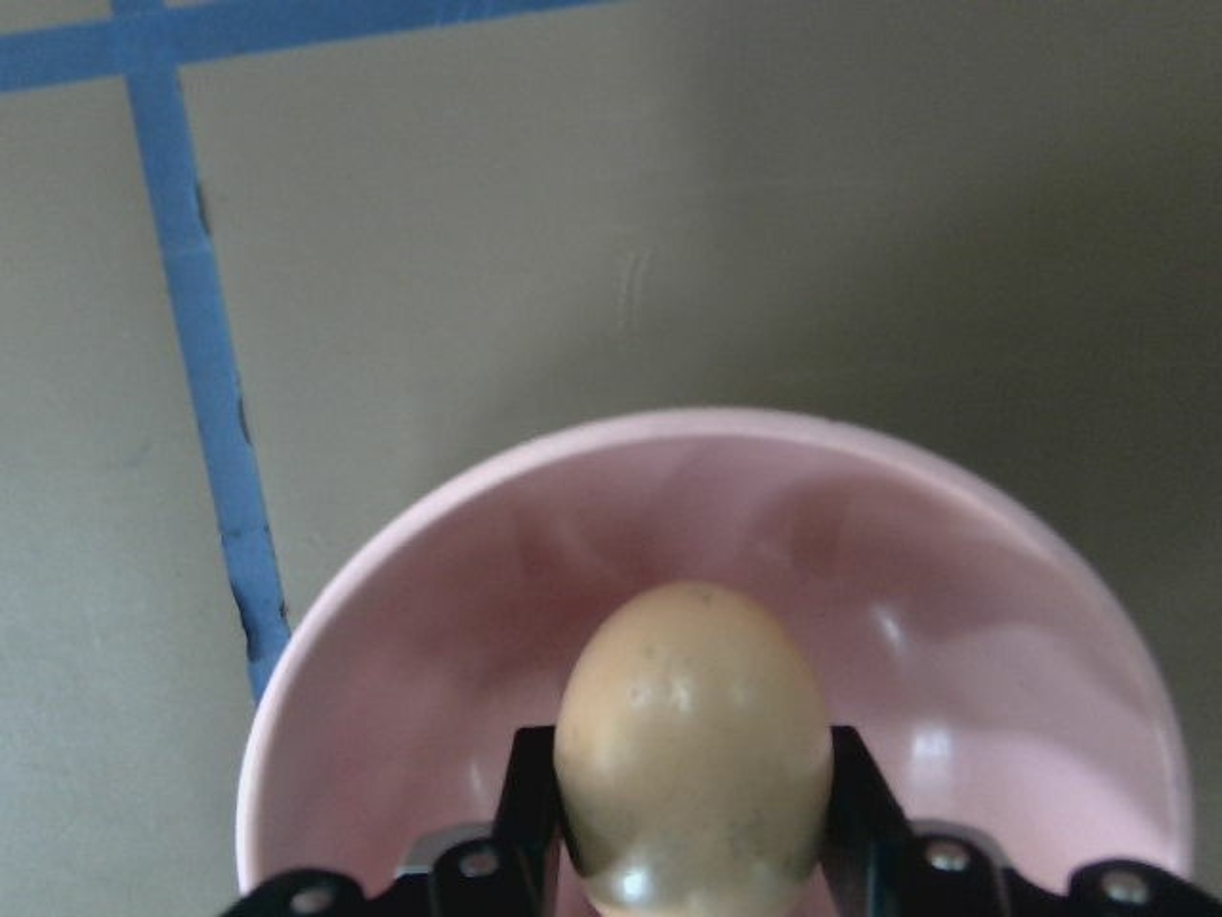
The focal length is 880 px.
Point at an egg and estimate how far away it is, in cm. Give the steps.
Location: (694, 736)
Edges: (554, 749), (831, 749)
Span in the image = 831 - 554 = 277 px
True span ≈ 4.3 cm
Depth = focal length · true span / span in the image = 880 · 4.3 / 277 = 13.7 cm
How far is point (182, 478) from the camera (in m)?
0.172
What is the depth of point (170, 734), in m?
0.183
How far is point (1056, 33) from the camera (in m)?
0.154
